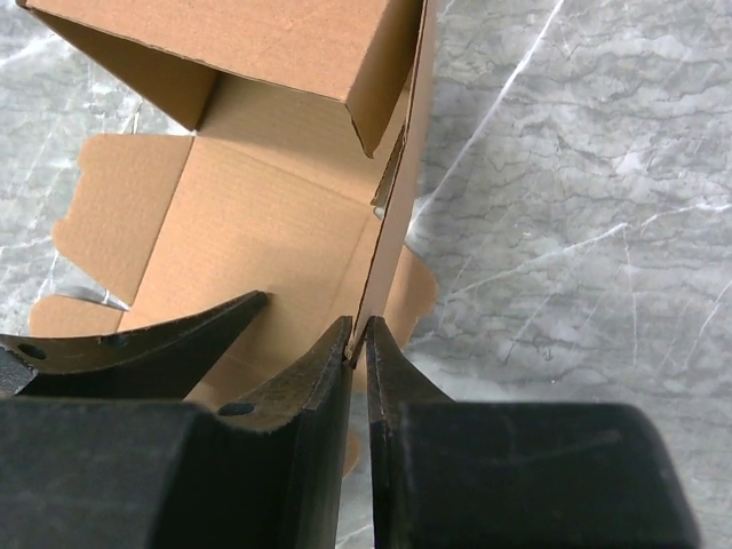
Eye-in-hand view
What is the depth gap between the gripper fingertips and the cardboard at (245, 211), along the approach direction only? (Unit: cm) about 9 centimeters
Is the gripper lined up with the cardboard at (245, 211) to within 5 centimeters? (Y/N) N
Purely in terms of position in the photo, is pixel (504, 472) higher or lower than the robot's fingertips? lower
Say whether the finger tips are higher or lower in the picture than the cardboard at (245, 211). lower
